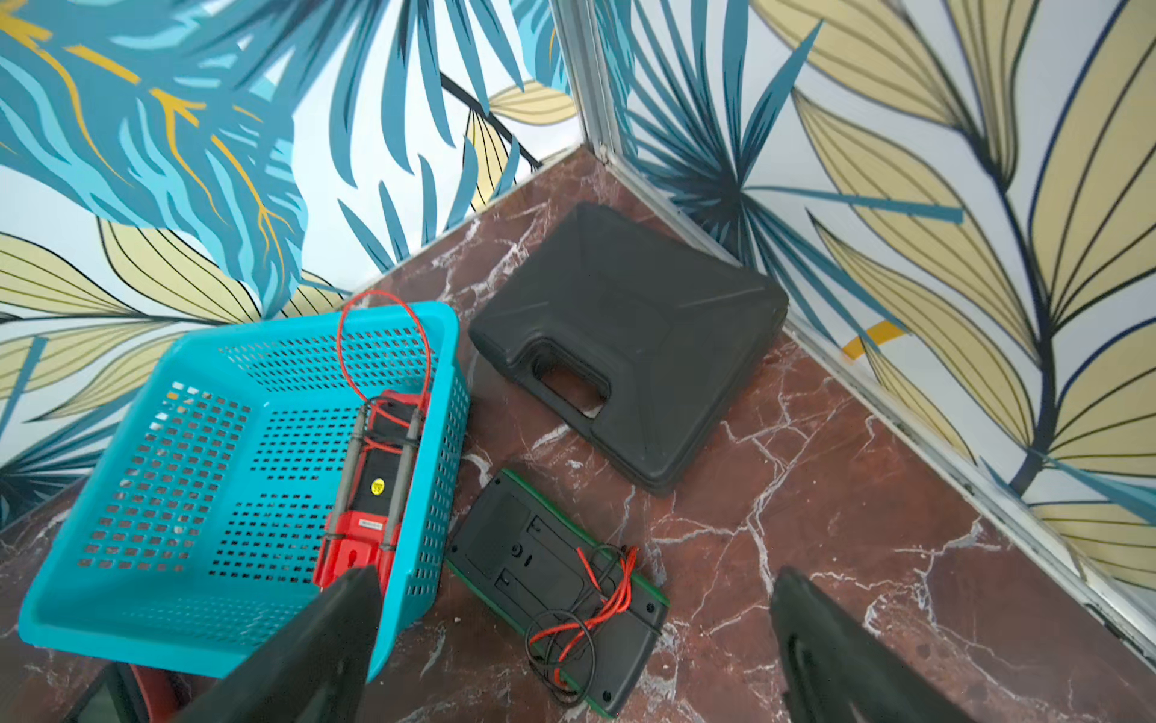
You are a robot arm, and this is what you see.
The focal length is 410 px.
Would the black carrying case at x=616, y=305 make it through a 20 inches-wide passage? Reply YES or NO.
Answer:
YES
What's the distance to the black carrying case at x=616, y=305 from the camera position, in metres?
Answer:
Roughly 0.362 metres.
